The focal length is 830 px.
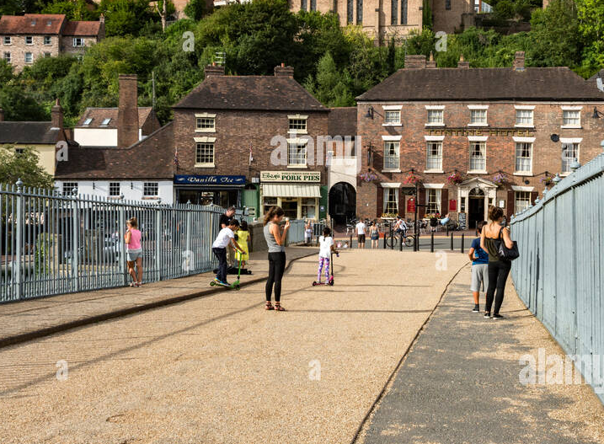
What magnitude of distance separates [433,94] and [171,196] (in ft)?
55.1

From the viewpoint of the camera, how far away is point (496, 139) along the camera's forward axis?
160 feet

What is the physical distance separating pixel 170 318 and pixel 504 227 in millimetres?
5073

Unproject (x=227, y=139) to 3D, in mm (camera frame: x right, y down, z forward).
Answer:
(-4450, -4913, 49339)

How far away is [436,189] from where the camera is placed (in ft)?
162

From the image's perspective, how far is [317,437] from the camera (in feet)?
17.7

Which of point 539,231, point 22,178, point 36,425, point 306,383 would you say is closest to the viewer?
point 36,425

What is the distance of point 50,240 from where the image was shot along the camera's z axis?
560 inches

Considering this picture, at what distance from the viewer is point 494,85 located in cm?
4942

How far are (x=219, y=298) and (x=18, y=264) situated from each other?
3.77 m

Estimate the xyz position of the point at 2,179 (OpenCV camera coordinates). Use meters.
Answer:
(-15.87, -2.29, 44.25)

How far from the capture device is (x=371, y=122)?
5009 cm

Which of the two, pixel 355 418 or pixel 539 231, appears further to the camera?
pixel 539 231

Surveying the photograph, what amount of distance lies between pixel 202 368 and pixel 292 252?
83.7ft

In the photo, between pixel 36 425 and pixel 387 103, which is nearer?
pixel 36 425

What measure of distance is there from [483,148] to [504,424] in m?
44.6

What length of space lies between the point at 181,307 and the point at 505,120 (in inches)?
1513

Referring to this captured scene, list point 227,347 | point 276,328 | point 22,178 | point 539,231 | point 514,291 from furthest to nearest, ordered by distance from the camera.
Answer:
1. point 22,178
2. point 514,291
3. point 539,231
4. point 276,328
5. point 227,347

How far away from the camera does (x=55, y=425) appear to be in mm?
5713

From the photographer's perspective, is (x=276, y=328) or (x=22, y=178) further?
(x=22, y=178)

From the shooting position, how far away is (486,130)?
48905 millimetres

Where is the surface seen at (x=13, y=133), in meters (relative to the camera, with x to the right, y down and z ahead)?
(-19.16, -5.88, 55.31)

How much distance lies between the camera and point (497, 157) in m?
48.6
